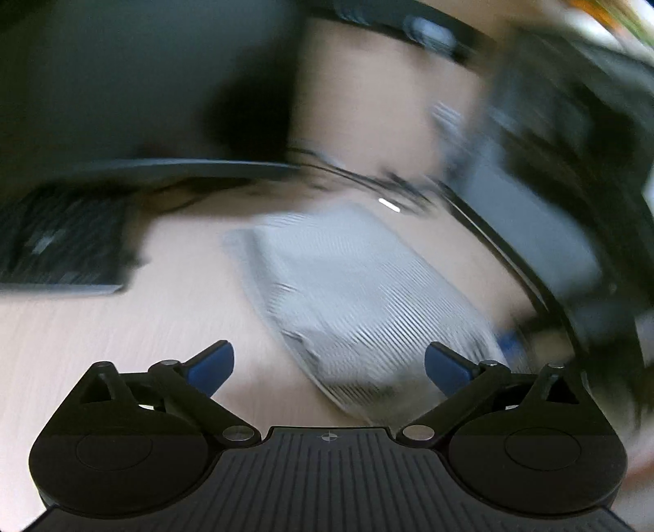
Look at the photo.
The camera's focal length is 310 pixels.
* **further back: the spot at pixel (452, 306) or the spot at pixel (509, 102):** the spot at pixel (509, 102)
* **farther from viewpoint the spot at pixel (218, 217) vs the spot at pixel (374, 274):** the spot at pixel (218, 217)
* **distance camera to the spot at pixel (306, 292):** 25.9 centimetres
